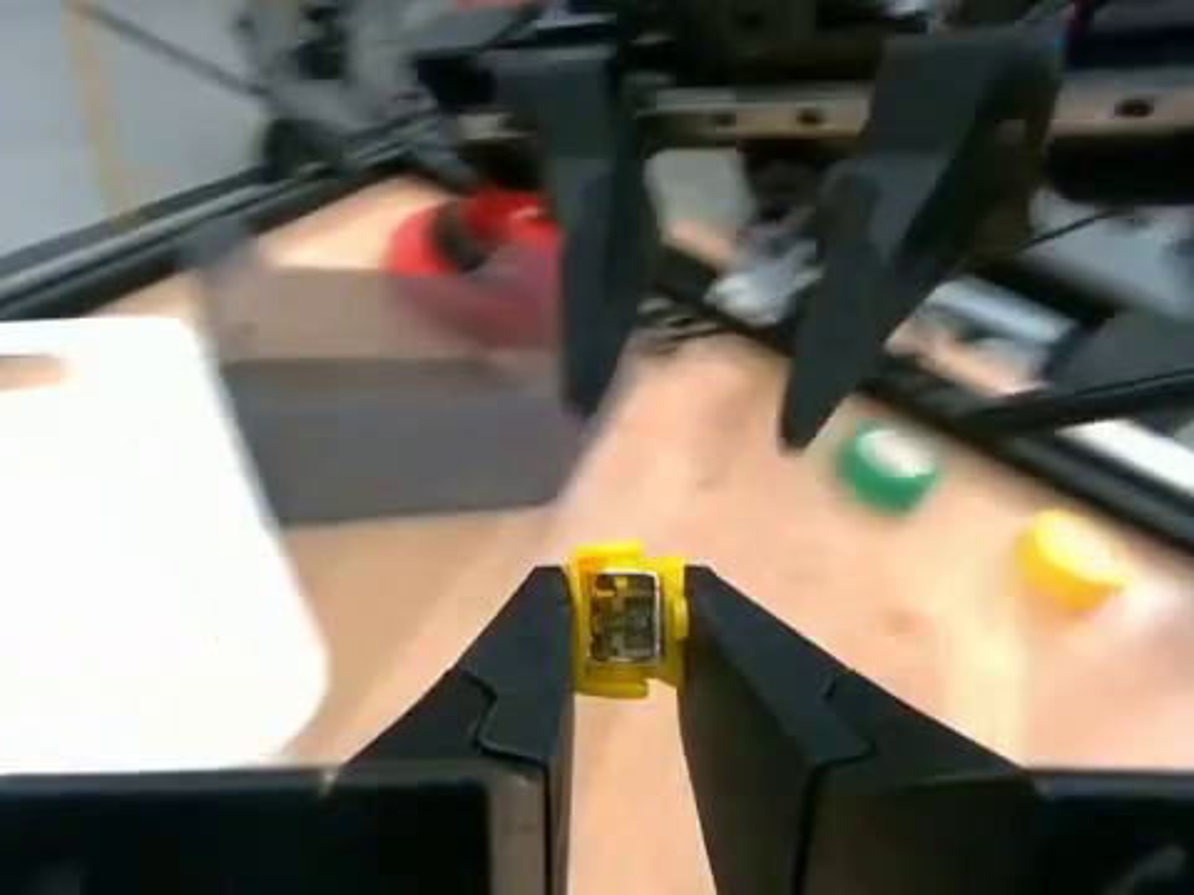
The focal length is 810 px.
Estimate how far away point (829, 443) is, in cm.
54.8
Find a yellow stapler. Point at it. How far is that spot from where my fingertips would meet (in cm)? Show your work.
Where the fingertips would meet: at (618, 596), depth ≈ 11.0 cm
Yellow stapler: at (618, 620), depth ≈ 9.6 cm
Forward = object depth − fingertip depth = 9.6 − 11.0 = -1.4 cm
Right of the fingertips ≈ -0.1 cm
Down from the fingertips ≈ 0.1 cm
Distance = √(forward² + right² + down²) = √((-1.4)² + (-0.1)² + 0.1²) = 1.4 cm
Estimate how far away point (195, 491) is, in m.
0.268
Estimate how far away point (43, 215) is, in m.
2.033
